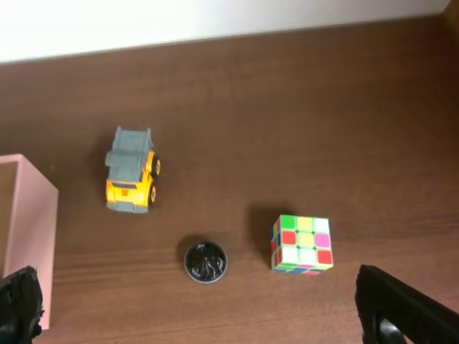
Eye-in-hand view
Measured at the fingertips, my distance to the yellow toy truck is 30 cm.
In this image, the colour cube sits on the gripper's right.
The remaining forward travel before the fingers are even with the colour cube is 21 cm.
